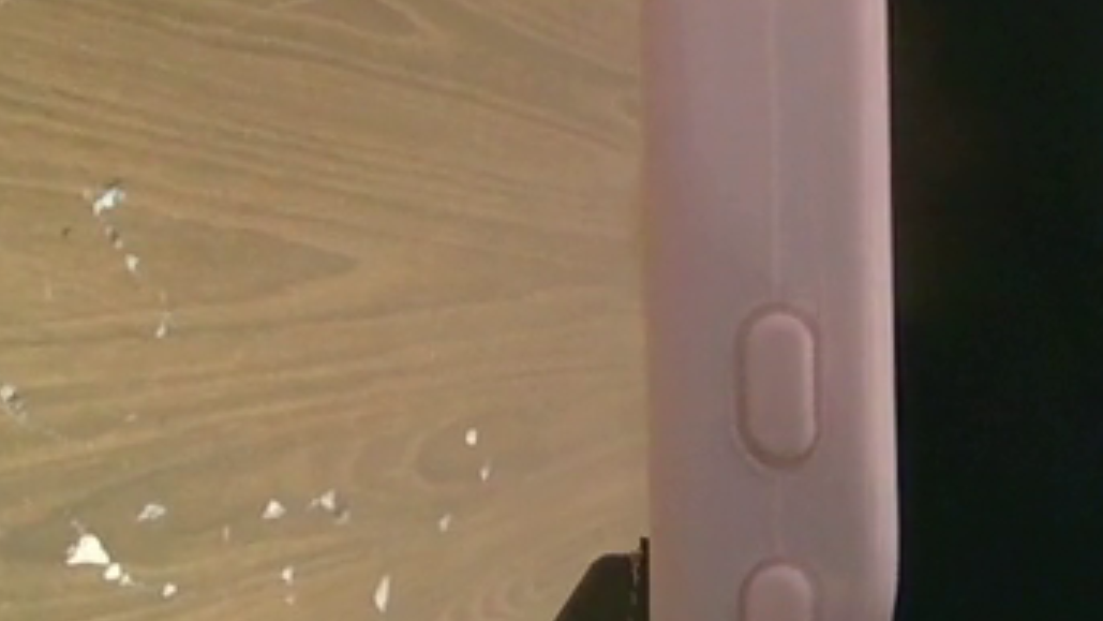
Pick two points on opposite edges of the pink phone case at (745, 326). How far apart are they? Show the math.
True size ≈ 1.2 cm
Endpoints: (650, 327), (891, 325)
Size in pixels = √((891 - 650)² + (327 - 325)²) = 241 px
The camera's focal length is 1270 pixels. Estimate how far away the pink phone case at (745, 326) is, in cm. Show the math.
Distance from the camera = focal length × true size / size in pixels = 1270 × 1.2 / 241 = 6.3 cm
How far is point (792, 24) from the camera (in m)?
0.061
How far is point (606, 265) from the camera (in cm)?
53.1
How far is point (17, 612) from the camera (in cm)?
27.9
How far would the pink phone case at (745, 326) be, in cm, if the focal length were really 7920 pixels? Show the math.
Distance from the camera = focal length × true size / size in pixels = 7920 × 1.2 / 241 = 39.4 cm
